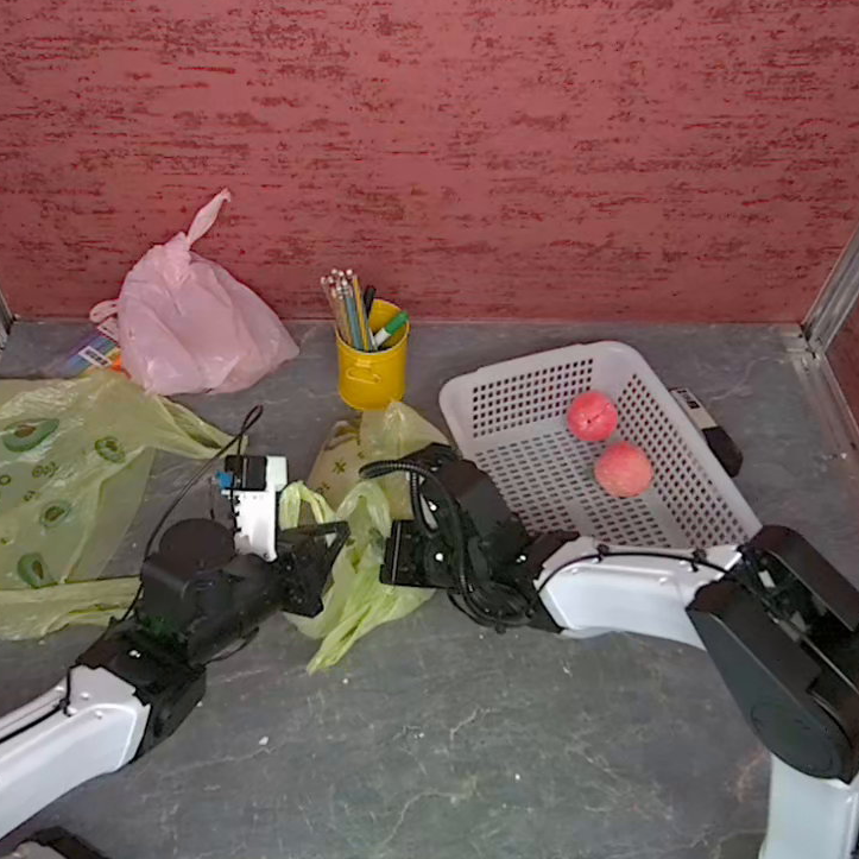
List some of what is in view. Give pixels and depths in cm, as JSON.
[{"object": "pencils in cup", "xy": [368, 322], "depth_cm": 110.1}]
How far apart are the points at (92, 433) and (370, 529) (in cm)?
39.6
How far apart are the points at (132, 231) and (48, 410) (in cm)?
26.7
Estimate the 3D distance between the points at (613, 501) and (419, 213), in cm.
43.7
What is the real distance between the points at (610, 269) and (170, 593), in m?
0.795
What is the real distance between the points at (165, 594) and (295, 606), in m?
0.149
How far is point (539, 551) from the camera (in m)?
0.749
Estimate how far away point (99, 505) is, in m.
1.035
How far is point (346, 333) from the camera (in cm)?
106.5
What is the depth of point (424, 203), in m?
1.100
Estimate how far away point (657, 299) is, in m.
1.227
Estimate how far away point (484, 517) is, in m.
0.754
